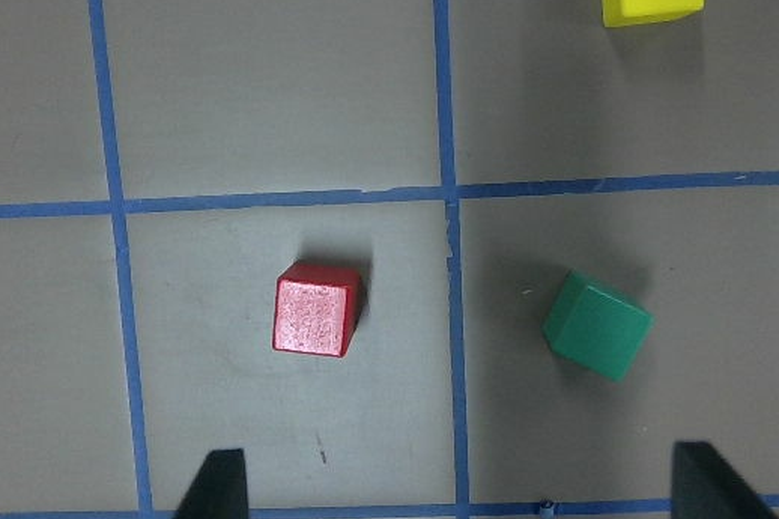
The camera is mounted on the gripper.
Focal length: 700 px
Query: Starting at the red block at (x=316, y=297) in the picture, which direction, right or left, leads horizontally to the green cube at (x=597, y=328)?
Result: Right.
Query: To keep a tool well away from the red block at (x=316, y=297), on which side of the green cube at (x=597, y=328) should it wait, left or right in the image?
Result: Right.
